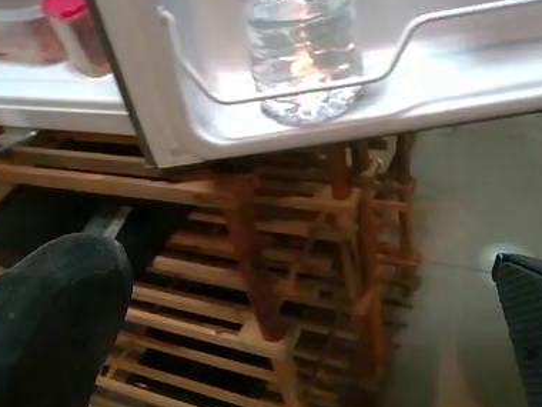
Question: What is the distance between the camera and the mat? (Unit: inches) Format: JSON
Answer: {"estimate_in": null}

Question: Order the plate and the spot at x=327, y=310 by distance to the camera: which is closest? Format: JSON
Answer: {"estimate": null}

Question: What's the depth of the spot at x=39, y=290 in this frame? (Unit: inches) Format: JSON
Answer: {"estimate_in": 2.8}

